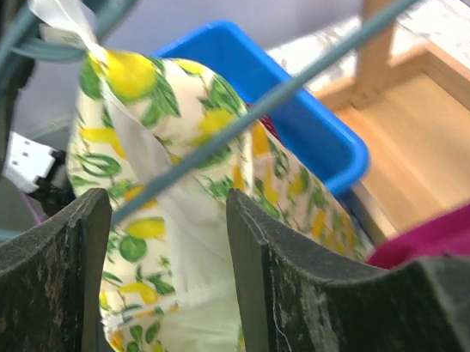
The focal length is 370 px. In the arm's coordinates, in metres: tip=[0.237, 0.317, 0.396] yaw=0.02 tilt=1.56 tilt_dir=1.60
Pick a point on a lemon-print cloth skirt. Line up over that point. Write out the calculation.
Lemon-print cloth skirt: at (166, 105)
Where the gripper would land: (171, 203)
Gap right in the image ≈ 0.010 m
Gap up in the image ≈ 0.018 m
Image right, in the arm's axes = (cos(yaw), sin(yaw)) = (cos(0.02), sin(0.02)) = (1.000, 0.020)
Image up, in the arm's axes = (-sin(yaw), cos(yaw)) = (-0.020, 1.000)
Move = gap right · image right + gap up · image up = 0.010 · (1.000, 0.020) + 0.018 · (-0.020, 1.000) = (0.010, 0.018) m
New position = tip + move = (0.237, 0.317) + (0.010, 0.018) = (0.247, 0.335) m
Distance to move = √(0.010² + 0.018²) = 0.021 m
Lined up to begin with (within 0.02 m)? 0.021 ≥ 0.02, so no
